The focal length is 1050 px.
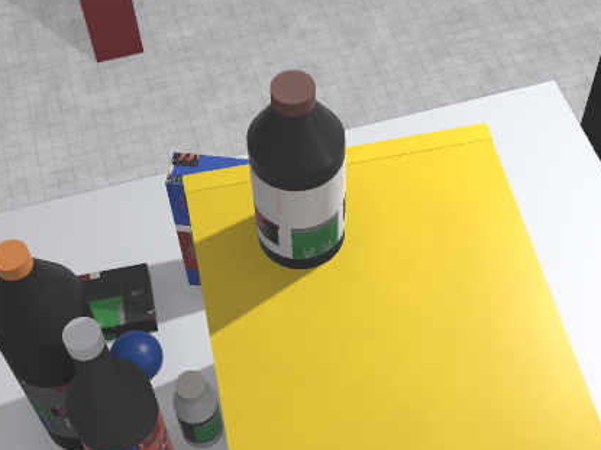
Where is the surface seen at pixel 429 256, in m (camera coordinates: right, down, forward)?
(0.100, 0.025, 0.815)

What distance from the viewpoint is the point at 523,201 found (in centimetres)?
124.8

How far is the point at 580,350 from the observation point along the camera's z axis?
3.720ft

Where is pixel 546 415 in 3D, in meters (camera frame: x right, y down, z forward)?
(0.173, 0.135, 0.737)

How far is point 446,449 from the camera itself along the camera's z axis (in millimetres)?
726

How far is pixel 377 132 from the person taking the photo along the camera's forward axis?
1315 millimetres

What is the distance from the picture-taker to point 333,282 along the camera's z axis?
80.4cm

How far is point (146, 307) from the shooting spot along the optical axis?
114.9cm

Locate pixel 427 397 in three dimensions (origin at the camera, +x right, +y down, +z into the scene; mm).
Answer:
(91, 123, 748)

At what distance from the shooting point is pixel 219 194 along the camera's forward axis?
85.5cm

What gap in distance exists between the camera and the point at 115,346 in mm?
1101

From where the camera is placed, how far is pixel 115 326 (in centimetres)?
113.9
